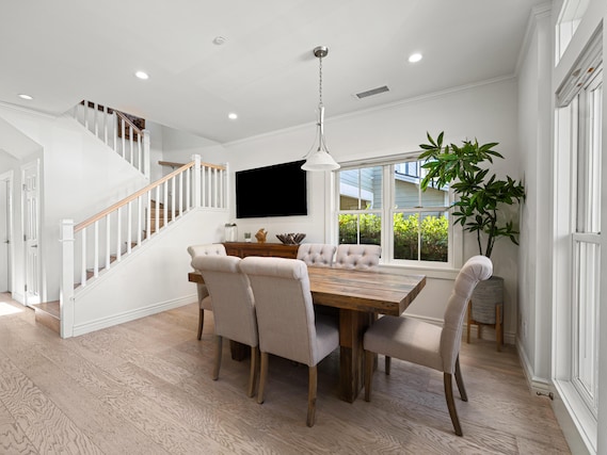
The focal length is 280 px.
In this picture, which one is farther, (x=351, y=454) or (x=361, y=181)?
(x=361, y=181)

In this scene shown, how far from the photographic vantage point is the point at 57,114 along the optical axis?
3.71 metres

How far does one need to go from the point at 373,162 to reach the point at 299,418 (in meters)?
3.11

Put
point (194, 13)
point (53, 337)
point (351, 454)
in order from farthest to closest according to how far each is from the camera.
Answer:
point (53, 337), point (194, 13), point (351, 454)

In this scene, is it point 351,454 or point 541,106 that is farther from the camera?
point 541,106

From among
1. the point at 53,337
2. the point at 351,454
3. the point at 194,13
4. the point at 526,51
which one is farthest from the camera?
the point at 53,337

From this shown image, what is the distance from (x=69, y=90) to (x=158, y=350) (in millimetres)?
3011

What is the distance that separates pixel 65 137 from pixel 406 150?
15.5 ft

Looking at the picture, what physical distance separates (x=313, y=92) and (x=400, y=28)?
1.24 metres

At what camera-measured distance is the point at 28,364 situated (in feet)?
7.90

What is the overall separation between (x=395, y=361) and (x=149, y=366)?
220 centimetres

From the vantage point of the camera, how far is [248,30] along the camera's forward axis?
223 centimetres

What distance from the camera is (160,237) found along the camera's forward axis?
3989 millimetres

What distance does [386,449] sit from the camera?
1.58 metres

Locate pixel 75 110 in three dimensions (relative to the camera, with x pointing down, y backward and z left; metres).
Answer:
(-1.75, -4.07, 3.42)

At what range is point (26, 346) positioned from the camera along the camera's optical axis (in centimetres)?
276

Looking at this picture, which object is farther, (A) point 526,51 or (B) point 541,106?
(A) point 526,51

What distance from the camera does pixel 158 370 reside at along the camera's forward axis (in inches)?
92.8

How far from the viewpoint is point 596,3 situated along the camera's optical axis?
1.39 meters

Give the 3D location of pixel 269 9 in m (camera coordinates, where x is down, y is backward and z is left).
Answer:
(-1.56, -2.02, 0.25)

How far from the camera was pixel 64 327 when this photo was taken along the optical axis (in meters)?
2.98

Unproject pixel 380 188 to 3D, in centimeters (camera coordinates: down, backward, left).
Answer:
(-54, -394, -103)

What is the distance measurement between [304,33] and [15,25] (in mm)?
2206
